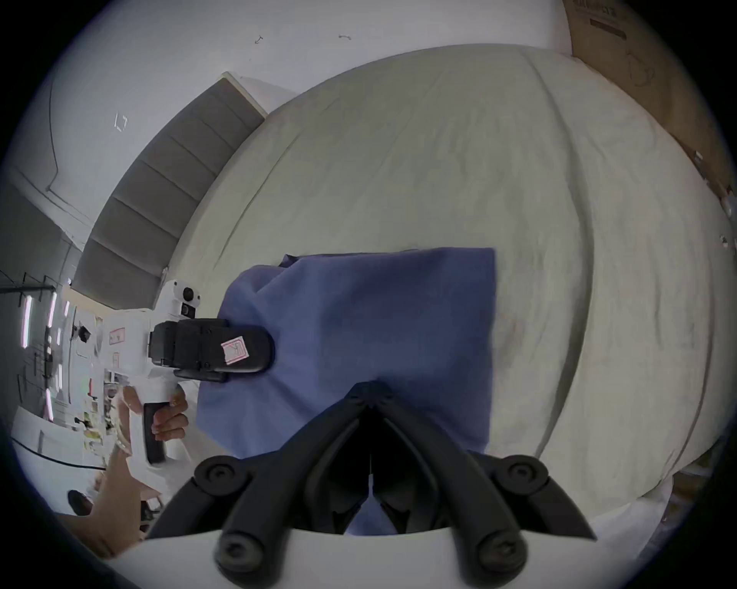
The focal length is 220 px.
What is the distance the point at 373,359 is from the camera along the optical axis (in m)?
0.131

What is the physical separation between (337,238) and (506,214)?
155mm

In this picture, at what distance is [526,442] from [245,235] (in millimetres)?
405

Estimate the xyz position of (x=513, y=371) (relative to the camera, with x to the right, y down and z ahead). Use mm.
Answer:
(91, 48, 112)

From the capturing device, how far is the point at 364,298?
14.1 centimetres

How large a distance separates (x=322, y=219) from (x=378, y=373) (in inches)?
6.96

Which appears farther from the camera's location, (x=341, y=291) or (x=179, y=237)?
(x=179, y=237)

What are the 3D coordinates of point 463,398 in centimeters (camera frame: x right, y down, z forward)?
(5.7, 6.2, 11.4)

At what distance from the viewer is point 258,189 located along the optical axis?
0.353 m

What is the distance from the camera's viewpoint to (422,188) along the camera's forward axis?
18.9cm

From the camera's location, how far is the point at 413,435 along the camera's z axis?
0.063 metres

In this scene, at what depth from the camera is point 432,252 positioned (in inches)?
5.84

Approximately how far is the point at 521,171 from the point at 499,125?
0.093m

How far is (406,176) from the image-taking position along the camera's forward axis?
0.667ft

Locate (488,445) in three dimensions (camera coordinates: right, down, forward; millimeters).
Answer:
(75, 94, 101)

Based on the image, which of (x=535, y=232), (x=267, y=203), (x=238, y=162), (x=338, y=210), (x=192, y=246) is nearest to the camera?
(x=535, y=232)

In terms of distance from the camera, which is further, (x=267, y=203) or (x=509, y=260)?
(x=267, y=203)

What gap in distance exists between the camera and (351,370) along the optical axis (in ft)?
0.432

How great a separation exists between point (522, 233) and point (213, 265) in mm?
436

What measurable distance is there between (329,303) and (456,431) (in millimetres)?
115

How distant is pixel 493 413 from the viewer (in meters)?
0.108

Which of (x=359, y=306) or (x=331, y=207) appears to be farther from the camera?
(x=331, y=207)

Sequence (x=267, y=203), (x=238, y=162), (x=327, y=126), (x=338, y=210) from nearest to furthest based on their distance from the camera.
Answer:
(x=338, y=210)
(x=267, y=203)
(x=327, y=126)
(x=238, y=162)
